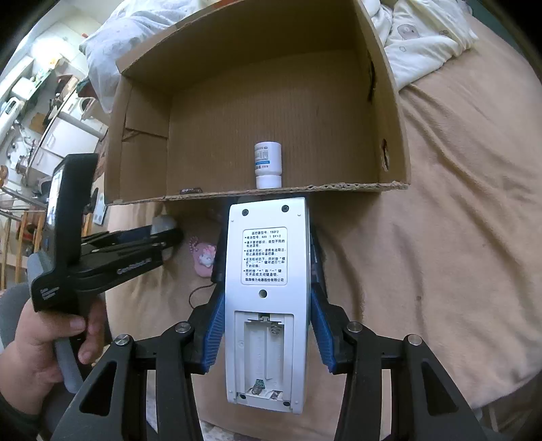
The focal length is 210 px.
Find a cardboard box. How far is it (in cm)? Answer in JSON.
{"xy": [298, 74], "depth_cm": 18.2}
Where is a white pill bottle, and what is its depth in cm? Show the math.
Location: (268, 155)
Edges: (255, 165), (281, 164)
Size in pixels = sqrt((281 - 255)**2 + (165 - 164)**2) = 26 px
True size ~ 2.5 cm
Depth = focal length * true size / size in pixels = 210 * 2.5 / 26 = 20.2 cm
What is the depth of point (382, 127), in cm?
12.2
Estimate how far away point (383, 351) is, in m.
0.063
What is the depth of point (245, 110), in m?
0.213
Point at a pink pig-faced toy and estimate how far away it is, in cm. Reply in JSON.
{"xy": [204, 251], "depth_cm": 20.6}
